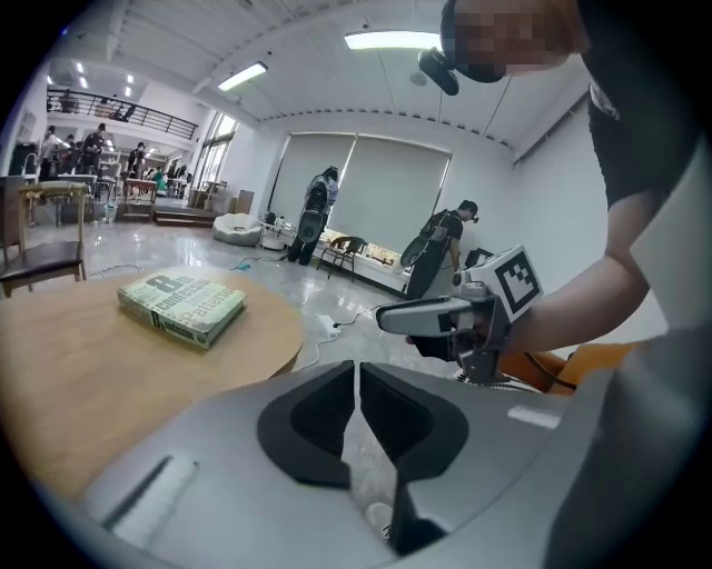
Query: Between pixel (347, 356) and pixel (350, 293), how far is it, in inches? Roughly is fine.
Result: 45 inches
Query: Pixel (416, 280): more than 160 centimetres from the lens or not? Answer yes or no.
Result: yes
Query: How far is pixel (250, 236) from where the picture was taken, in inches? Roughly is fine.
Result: 99 inches
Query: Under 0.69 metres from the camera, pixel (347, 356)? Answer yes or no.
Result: no
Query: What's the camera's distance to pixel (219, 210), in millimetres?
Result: 3576 millimetres
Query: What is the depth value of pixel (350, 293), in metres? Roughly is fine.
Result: 2.10 metres
